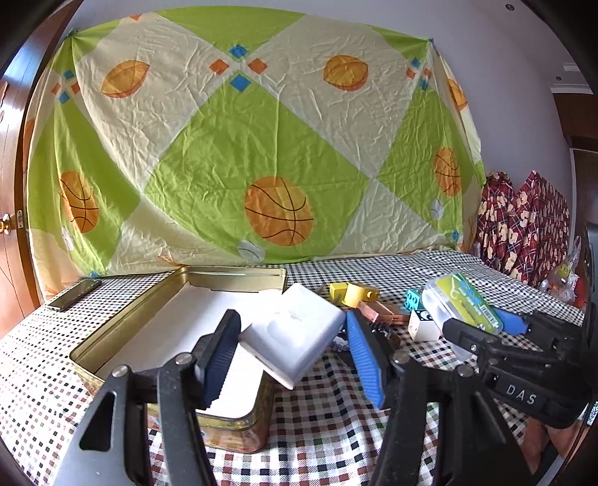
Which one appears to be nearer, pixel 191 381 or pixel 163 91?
pixel 191 381

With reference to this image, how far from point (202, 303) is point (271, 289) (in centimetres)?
11.8

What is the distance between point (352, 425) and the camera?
0.139 m

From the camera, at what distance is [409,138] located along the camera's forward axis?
0.514 m

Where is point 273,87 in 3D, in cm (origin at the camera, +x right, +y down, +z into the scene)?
(-4.2, -37.7, 41.1)

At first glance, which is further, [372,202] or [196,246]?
[372,202]

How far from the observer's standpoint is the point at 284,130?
0.446 meters

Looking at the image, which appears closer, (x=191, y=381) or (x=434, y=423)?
(x=191, y=381)

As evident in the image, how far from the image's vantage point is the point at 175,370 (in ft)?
0.208

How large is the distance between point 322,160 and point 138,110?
449 millimetres

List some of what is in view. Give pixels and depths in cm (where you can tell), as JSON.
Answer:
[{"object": "checked cloth", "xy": [325, 422], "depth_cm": 15.0}, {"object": "gold metal tin", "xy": [112, 338], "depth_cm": 19.5}, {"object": "dark phone", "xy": [74, 293]}, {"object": "white cube", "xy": [424, 325], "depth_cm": 23.5}, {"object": "small plastic case", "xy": [295, 332], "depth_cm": 10.6}, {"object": "pink-brown block", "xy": [376, 312], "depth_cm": 25.6}]

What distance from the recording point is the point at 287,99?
0.426 m

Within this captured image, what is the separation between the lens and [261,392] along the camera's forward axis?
0.445 feet

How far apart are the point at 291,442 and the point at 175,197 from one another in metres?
0.479

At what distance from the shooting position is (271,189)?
0.476 metres

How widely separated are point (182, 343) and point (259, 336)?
19.4 centimetres

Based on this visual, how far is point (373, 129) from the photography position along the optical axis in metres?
0.488

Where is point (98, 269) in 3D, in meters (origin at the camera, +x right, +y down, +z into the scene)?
(-0.484, 0.035, 0.416)
